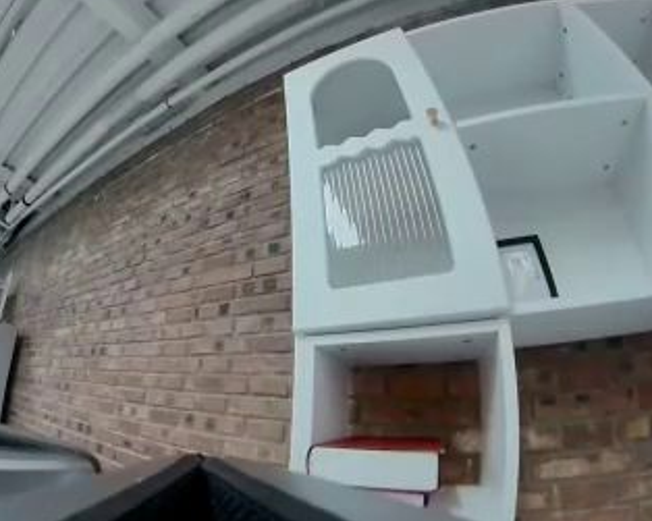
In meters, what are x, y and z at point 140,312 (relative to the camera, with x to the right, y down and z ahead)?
(-0.701, 0.190, 1.040)

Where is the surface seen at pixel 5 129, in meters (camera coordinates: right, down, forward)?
(-2.164, -1.092, 1.429)

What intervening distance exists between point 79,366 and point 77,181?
147.6cm

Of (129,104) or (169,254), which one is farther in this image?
(129,104)

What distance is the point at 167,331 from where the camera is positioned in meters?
0.957

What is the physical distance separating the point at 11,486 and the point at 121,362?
3.794 feet

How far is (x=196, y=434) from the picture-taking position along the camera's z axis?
766 mm

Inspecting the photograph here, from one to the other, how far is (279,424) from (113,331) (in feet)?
2.763

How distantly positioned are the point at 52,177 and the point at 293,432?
216.1 centimetres

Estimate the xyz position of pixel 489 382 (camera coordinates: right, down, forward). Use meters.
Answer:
(0.258, 0.174, 0.469)

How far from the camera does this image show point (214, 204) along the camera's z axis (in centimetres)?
112.4

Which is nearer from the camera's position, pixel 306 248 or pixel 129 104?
pixel 306 248

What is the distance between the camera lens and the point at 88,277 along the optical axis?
1.276 meters

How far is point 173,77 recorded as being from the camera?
47.97 inches

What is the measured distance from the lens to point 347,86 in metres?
0.662

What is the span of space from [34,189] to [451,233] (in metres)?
2.437

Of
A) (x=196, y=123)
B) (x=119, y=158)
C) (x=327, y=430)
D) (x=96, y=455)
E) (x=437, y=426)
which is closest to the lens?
(x=327, y=430)

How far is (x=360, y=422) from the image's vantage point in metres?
0.670

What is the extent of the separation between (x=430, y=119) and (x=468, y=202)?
6.58 inches

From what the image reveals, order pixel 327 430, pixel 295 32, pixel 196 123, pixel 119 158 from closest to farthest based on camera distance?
pixel 327 430, pixel 295 32, pixel 196 123, pixel 119 158

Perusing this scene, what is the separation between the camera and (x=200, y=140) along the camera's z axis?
4.427 feet

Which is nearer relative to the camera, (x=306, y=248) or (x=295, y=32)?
(x=306, y=248)

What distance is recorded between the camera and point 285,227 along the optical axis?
0.968 meters
